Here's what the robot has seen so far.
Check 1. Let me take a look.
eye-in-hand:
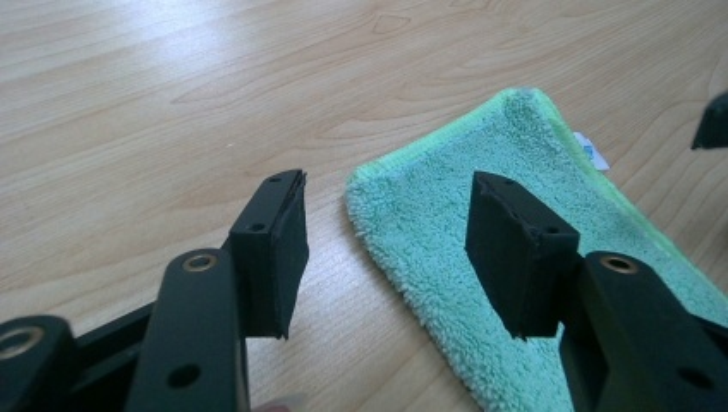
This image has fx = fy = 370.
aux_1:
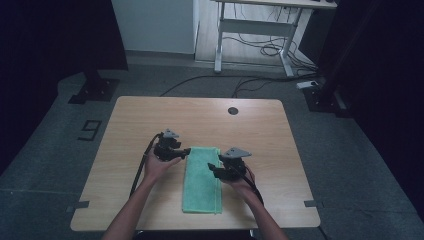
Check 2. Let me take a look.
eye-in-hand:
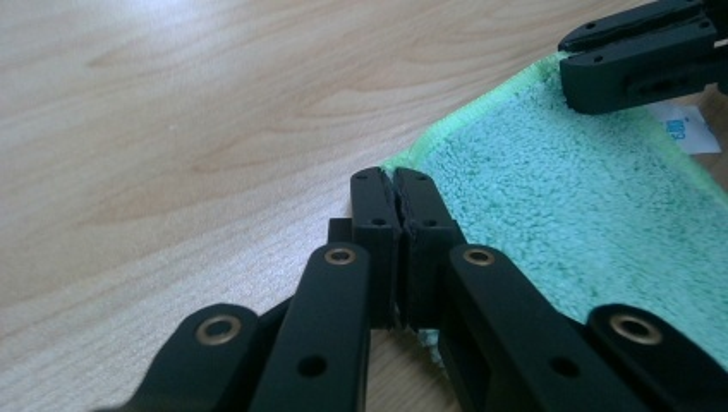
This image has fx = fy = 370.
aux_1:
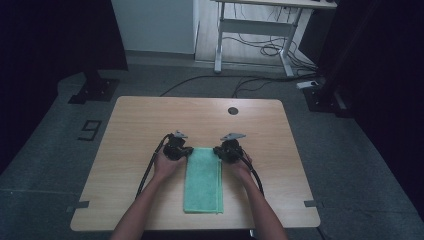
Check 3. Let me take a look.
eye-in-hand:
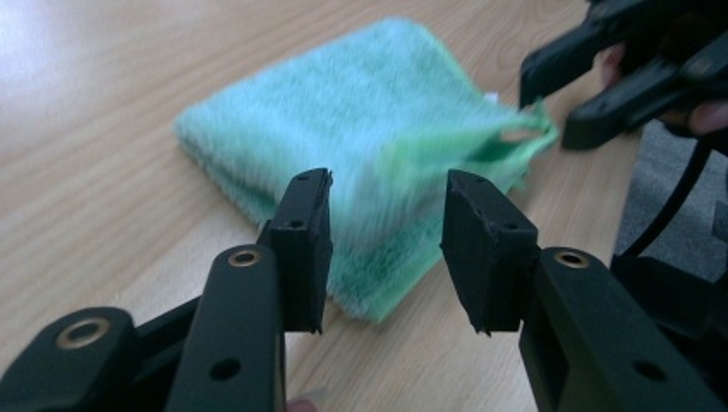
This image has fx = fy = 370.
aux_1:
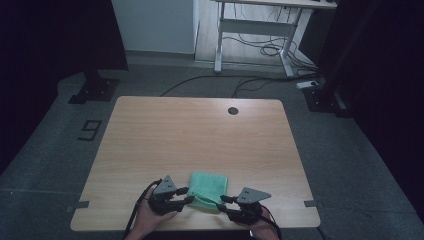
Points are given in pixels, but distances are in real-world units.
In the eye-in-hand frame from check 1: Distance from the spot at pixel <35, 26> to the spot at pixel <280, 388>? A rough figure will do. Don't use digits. Twenty-two centimetres
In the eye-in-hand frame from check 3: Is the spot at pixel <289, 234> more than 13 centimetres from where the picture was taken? No
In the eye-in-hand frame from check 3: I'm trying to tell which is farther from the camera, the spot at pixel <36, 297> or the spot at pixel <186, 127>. The spot at pixel <186, 127>
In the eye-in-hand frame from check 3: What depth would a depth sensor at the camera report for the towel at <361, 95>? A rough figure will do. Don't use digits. Nineteen centimetres
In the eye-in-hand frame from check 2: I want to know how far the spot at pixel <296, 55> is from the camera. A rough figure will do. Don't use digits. Fourteen centimetres
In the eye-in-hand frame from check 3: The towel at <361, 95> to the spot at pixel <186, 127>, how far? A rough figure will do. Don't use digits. Eight centimetres
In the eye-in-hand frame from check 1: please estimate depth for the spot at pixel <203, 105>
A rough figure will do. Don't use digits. Eighteen centimetres
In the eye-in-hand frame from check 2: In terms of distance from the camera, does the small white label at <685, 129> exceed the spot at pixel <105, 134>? Yes
